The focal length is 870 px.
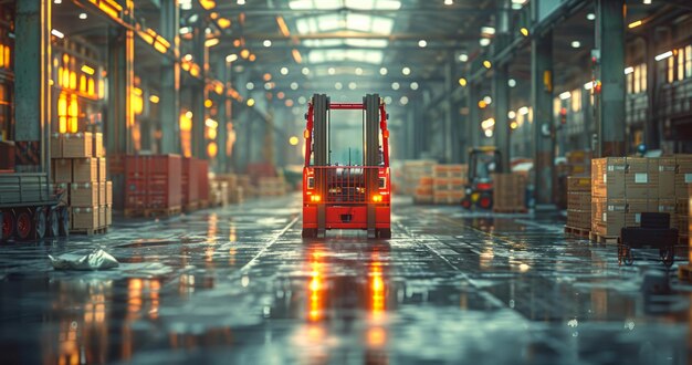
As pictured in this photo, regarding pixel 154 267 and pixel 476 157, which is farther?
pixel 476 157

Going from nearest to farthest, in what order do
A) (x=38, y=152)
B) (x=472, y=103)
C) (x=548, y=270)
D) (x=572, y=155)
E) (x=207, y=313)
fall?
(x=207, y=313) → (x=548, y=270) → (x=38, y=152) → (x=572, y=155) → (x=472, y=103)

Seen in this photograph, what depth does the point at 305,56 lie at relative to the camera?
66062mm

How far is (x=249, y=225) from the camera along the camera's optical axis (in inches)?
1055

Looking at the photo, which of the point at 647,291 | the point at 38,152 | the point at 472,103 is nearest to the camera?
the point at 647,291

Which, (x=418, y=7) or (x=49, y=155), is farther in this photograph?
(x=418, y=7)

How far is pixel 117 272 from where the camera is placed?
43.3 feet

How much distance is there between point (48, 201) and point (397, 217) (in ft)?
47.7

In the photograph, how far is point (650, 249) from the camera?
17.6 metres

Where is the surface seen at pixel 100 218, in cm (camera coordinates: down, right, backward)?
(93, -639, -2262)

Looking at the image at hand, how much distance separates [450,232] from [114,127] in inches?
608

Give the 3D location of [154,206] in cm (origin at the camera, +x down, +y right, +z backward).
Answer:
(90, -723, -3281)

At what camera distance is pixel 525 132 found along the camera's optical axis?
203 ft

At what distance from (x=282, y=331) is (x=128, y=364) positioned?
1.75 metres

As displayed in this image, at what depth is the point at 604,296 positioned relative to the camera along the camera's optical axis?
10.5 m

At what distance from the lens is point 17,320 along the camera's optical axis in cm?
883

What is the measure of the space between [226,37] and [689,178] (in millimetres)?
33106

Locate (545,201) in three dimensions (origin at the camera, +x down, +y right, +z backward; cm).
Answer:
(76, 787, -3434)

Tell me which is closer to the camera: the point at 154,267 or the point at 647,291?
the point at 647,291

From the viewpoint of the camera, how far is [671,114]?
35750 millimetres

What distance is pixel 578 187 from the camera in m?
22.0

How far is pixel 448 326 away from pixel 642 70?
3467 cm

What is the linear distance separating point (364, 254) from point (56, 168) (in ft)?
32.6
